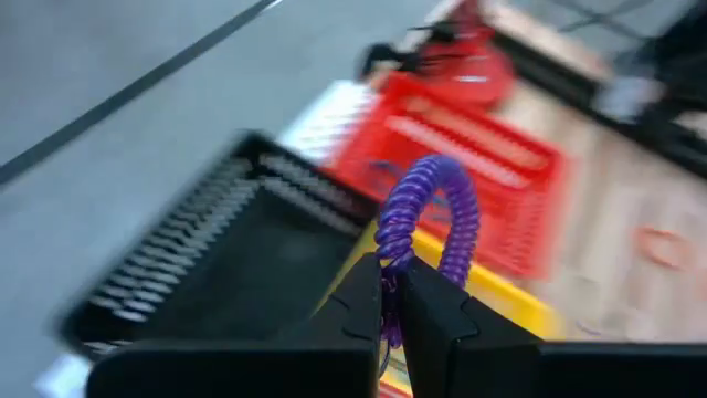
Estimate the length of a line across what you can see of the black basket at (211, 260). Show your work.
Real span ≈ 10.1 cm
Edge pixels: (162, 215), (278, 331)
Apparent span = √((278 - 162)² + (331 - 215)²) = 164 px
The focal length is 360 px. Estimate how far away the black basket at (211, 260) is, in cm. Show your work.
Distance from the camera = focal length × real span / apparent span = 360 × 10.1 / 164 = 22.2 cm
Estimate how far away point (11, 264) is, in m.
1.122
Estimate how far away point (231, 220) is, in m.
0.253
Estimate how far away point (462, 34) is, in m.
0.527
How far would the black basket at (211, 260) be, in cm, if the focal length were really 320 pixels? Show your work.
Distance from the camera = focal length × real span / apparent span = 320 × 10.1 / 164 = 19.7 cm
